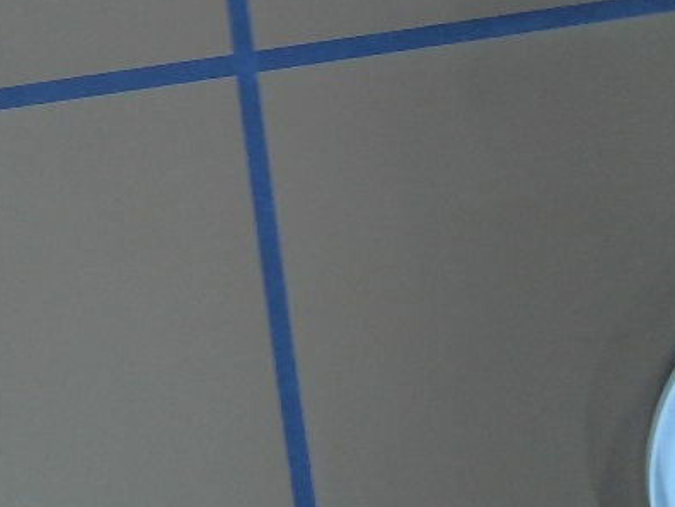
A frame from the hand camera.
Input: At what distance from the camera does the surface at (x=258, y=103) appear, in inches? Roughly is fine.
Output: 14 inches
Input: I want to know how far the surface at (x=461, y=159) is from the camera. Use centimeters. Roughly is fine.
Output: 37 centimeters
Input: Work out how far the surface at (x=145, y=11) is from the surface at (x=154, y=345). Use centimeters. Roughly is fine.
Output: 15 centimeters
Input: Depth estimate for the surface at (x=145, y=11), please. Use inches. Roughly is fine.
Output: 14 inches
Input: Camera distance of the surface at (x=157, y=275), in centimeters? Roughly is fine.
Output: 36 centimeters
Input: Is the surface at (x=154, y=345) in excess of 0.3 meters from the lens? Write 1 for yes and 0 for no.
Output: 1
